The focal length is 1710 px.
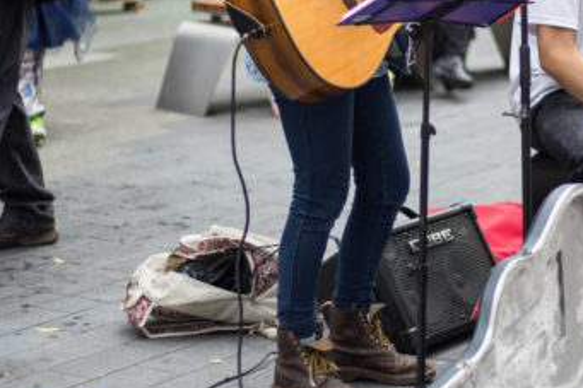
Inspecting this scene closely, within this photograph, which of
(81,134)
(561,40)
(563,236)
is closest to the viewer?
(563,236)

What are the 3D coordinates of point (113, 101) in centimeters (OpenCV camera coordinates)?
(-102, -53, 991)

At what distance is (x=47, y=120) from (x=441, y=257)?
14.7 feet

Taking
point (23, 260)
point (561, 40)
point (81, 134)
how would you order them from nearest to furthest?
point (561, 40)
point (23, 260)
point (81, 134)

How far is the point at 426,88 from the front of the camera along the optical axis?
4.50 m

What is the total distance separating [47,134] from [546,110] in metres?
4.28

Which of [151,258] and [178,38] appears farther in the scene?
[178,38]

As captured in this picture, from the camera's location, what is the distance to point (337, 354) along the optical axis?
4935 mm

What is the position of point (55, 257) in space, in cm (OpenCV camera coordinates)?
(-88, 23, 651)

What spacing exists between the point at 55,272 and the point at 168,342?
3.27ft

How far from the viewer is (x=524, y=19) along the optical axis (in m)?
4.58

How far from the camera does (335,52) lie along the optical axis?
14.2 ft

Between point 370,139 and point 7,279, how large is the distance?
79.3 inches

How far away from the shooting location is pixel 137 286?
5501mm

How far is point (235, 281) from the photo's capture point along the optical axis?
557 centimetres

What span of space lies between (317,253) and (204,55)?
16.2 feet

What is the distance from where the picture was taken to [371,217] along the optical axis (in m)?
4.77

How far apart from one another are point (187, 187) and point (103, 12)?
629cm

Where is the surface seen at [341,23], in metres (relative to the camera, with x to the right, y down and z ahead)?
(0.11, -0.38, 3.84)

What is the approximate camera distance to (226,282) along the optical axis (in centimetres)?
557

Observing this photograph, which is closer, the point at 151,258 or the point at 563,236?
the point at 563,236

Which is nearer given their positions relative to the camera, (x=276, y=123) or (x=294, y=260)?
(x=294, y=260)

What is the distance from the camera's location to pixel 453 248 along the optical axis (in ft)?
17.3
